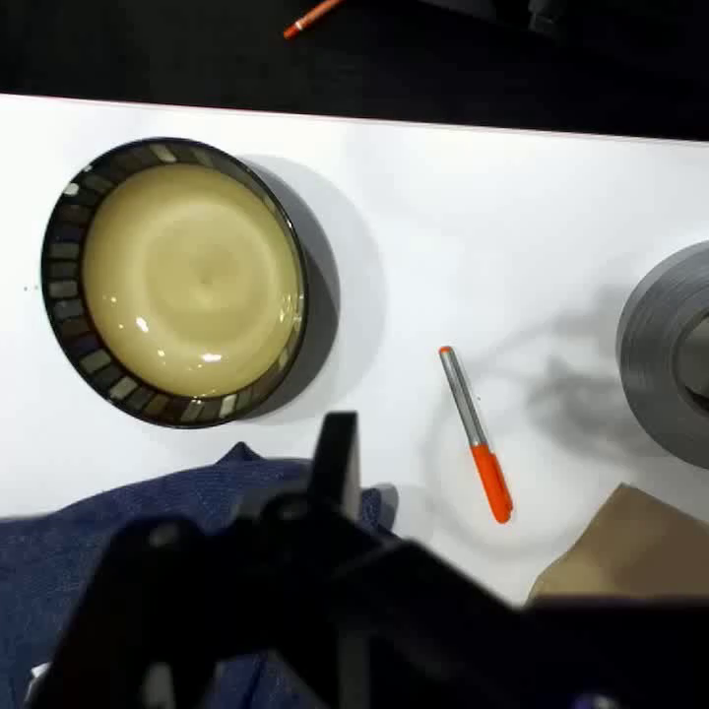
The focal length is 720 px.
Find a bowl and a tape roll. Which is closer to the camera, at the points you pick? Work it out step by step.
Bowl: at (199, 281), depth ≈ 53.8 cm
Tape roll: at (652, 355), depth ≈ 46.0 cm
Depths: 46.0 < 53.8
Closer to the camera: tape roll
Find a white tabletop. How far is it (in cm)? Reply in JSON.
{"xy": [468, 227], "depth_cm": 51.2}
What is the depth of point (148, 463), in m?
0.599
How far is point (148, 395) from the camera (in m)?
0.534
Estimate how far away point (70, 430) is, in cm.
60.6
